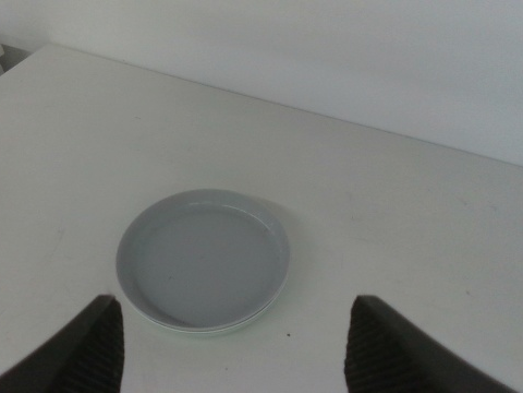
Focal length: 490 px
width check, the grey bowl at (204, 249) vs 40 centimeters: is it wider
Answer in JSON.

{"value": false}

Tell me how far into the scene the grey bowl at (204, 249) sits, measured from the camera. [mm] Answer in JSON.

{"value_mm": 548}

